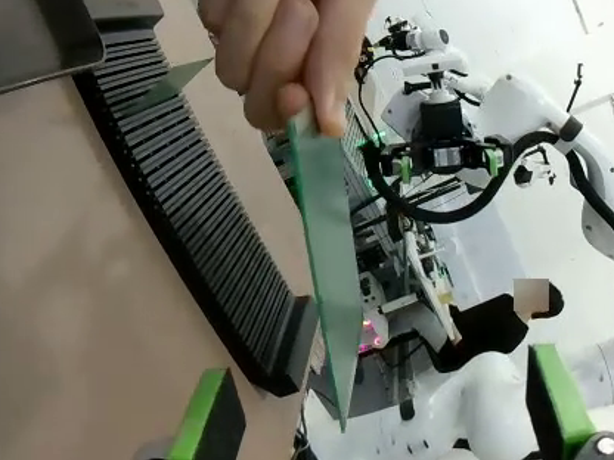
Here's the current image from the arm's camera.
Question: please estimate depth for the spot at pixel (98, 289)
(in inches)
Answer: Looks like 16.6 in.

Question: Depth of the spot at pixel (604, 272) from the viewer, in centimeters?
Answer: It's 386.1 cm away.

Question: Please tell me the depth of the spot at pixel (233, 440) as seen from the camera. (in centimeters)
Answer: 13.6 cm or so.

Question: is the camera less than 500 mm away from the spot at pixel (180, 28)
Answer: no

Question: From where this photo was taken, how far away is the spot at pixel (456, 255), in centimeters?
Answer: Roughly 253.9 cm from the viewpoint.

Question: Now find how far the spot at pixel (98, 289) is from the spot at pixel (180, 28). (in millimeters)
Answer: That's roughly 498 mm.

